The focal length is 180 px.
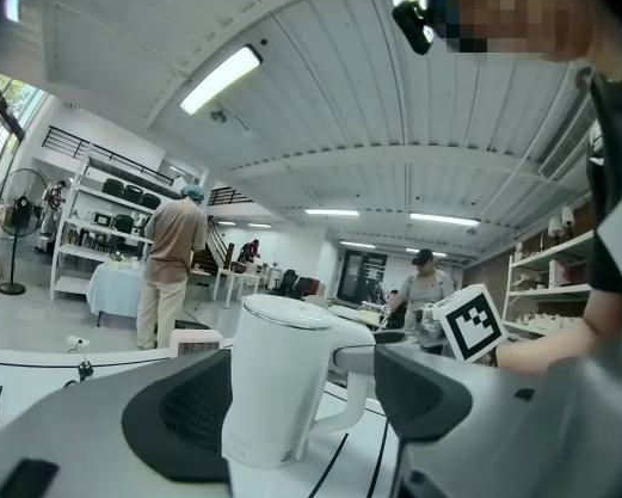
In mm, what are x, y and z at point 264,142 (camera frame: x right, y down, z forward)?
(-699, -1639, 2527)

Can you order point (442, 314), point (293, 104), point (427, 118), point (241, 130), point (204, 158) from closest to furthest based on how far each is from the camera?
point (442, 314)
point (427, 118)
point (293, 104)
point (241, 130)
point (204, 158)

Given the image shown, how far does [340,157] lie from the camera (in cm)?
237.1

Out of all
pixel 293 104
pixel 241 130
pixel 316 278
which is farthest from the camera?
pixel 316 278

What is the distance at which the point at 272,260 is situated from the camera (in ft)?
16.392

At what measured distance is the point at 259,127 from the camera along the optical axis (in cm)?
220.7

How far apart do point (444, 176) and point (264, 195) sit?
3.742 metres

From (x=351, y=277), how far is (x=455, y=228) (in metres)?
3.036

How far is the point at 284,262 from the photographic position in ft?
16.495

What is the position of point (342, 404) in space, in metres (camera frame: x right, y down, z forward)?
(0.080, 0.383, 0.349)

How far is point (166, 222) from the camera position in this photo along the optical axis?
113.5 cm

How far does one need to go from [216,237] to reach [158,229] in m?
4.843

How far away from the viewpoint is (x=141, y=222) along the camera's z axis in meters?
4.395

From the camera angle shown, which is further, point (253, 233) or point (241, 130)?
point (253, 233)

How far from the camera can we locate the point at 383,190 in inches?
121.71

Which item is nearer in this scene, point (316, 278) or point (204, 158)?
point (204, 158)

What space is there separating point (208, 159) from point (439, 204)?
173.41 inches

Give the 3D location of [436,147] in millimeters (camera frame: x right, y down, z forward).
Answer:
(1460, -1218, 1745)

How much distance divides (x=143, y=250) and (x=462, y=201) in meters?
8.670

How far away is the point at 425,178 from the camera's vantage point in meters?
2.405

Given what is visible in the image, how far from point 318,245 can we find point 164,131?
163.12 inches

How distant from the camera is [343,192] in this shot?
141.15 inches

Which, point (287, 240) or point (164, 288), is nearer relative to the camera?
point (164, 288)
